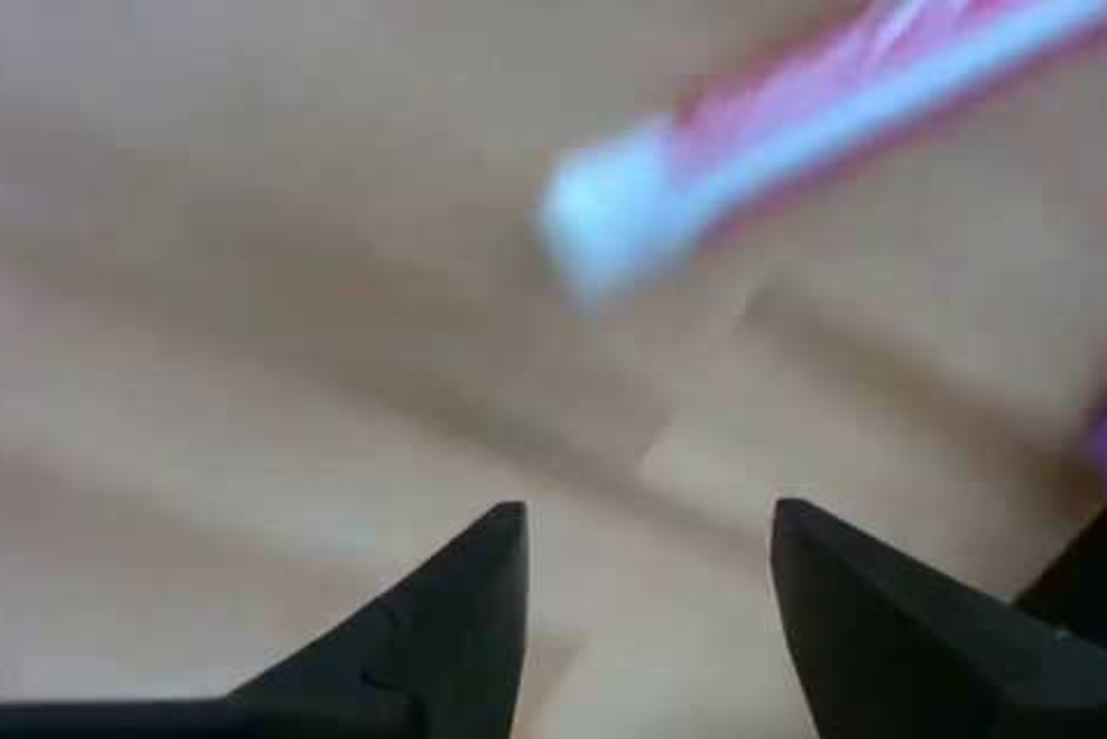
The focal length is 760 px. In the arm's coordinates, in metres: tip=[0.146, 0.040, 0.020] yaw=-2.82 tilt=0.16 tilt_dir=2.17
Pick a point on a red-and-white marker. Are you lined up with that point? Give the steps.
Red-and-white marker: at (830, 128)
Going straight down, the gripper lands at: (647, 438)
Gap right in the image ≈ 0.020 m
Gap up in the image ≈ 0.053 m
Image right, in the arm's axes = (cos(yaw), sin(yaw)) = (cos(-2.82), sin(-2.82)) = (-0.949, -0.316)
Image up, in the arm's axes = (-sin(yaw), cos(yaw)) = (0.316, -0.949)
Move = gap right * image right + gap up * image up = 0.020 * (-0.949, -0.316) + 0.053 * (0.316, -0.949) = (-0.002, -0.057) m
Goal = tip + move = (0.146, 0.040) + (-0.002, -0.057) = (0.144, -0.017) m
Length of the move = sqrt((-0.002)^2 + (-0.057)^2) = 0.057 m
Lined up (within 0.02 m)? 0.057 >= 0.02, so no
